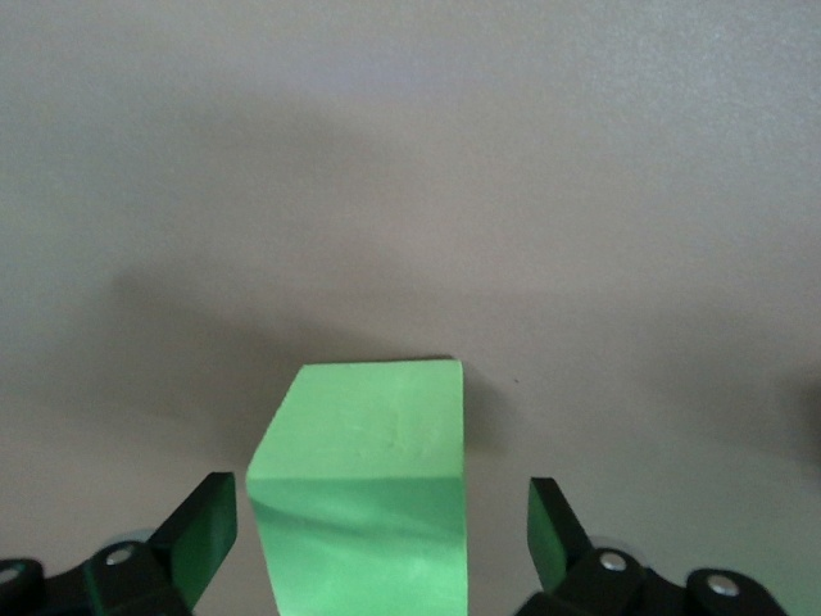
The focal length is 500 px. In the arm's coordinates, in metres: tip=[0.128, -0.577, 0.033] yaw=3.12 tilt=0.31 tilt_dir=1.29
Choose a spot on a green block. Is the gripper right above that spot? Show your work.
Green block: pixel (357, 467)
Where the gripper would land: (383, 501)
Gap right in the image ~ -0.002 m
Gap up in the image ~ 0.035 m
Image right, in the arm's axes = (cos(yaw), sin(yaw)) = (cos(3.12), sin(3.12)) = (-1.000, 0.022)
Image up, in the arm's axes = (-sin(yaw), cos(yaw)) = (-0.022, -1.000)
Move = gap right * image right + gap up * image up = -0.002 * (-1.000, 0.022) + 0.035 * (-0.022, -1.000) = (0.001, -0.035) m
New position = tip + move = (0.128, -0.577) + (0.001, -0.035) = (0.129, -0.612) m
Length of the move = sqrt(0.001**2 + (-0.035)**2) = 0.035 m
Lined up (within 0.02 m)? 0.035 >= 0.02, so no
